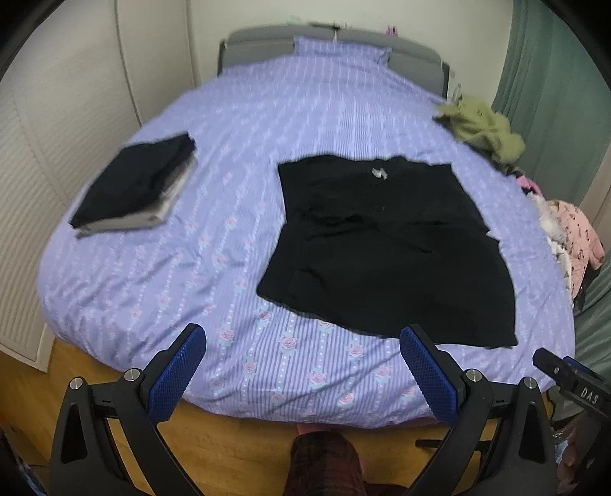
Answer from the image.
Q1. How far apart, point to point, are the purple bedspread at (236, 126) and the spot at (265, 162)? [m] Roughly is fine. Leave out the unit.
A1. 0.26

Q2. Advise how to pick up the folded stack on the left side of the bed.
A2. Support it from below, keeping it level so the folds stay neat.

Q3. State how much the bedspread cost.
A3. Can't tell from the photo.

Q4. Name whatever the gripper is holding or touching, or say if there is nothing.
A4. Nothing; the jaws are open and empty.

